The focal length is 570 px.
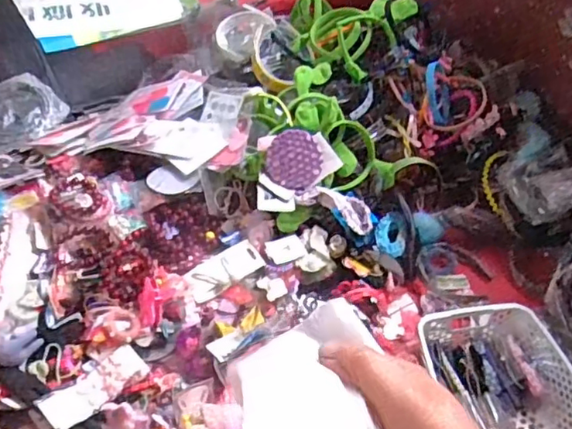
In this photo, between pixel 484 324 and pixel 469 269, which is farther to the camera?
pixel 469 269

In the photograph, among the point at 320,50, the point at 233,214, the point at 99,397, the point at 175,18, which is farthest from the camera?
the point at 175,18

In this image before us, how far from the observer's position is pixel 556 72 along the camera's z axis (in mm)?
1291

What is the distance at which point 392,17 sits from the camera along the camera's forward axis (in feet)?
3.72

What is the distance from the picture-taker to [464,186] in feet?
3.79

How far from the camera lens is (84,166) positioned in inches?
41.76

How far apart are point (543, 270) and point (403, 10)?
56.8 centimetres

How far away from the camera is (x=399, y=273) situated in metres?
1.00

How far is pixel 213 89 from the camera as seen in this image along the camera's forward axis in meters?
1.12

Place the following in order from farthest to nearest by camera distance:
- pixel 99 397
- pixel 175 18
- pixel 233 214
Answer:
1. pixel 175 18
2. pixel 233 214
3. pixel 99 397

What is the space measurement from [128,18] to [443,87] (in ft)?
2.42

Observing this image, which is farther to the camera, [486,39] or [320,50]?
[486,39]

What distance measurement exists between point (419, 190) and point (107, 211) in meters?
0.62

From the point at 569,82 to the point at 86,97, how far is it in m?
1.08

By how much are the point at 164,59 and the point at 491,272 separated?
2.777ft

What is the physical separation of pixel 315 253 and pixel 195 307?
225mm

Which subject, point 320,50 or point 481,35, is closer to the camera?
point 320,50

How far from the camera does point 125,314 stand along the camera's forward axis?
2.924 feet

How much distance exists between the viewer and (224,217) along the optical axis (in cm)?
103.2

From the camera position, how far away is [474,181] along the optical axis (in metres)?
1.15

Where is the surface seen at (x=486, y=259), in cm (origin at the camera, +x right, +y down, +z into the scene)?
(38.7, 8.7, 110.3)

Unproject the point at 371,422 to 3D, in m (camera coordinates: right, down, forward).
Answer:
(0.041, 0.100, 0.276)

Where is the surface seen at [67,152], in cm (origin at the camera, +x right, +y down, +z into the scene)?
(-39.6, -11.3, 103.8)
